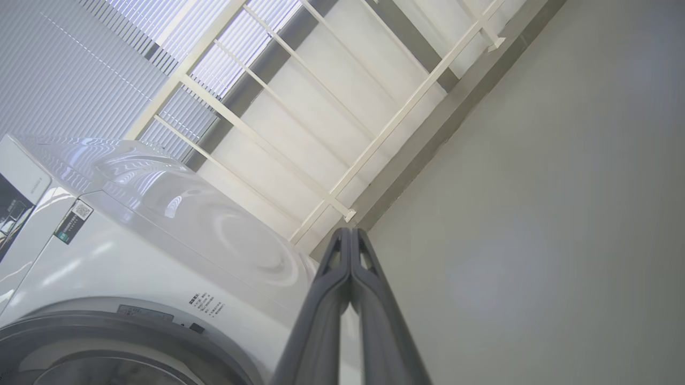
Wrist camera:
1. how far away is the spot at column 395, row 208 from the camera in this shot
117.6 cm
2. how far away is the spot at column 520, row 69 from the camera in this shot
109.1 cm
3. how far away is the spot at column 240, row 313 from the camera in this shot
38.2 cm
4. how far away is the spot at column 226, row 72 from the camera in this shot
109.8 cm
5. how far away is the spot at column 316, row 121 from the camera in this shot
122.1 cm
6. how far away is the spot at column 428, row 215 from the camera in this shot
93.9 cm
